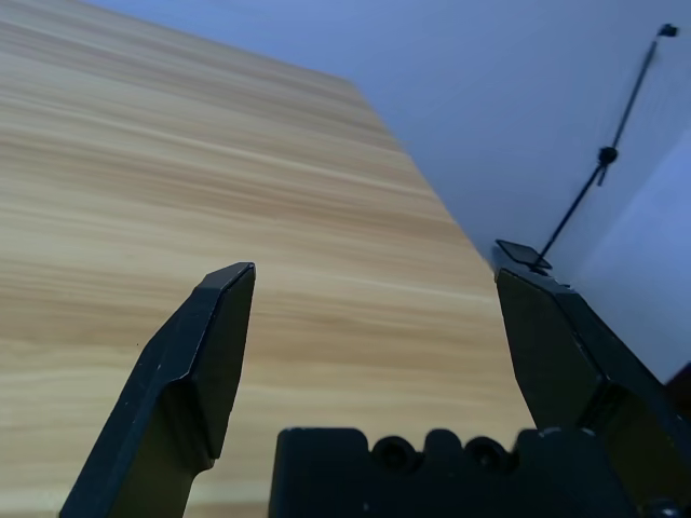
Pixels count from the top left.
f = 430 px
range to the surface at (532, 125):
139.5 centimetres.
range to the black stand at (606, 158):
147.9 centimetres.
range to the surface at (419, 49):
116.2 centimetres.
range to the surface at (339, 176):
48.0 centimetres.
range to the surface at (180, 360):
8.2 centimetres.
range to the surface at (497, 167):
145.8 centimetres.
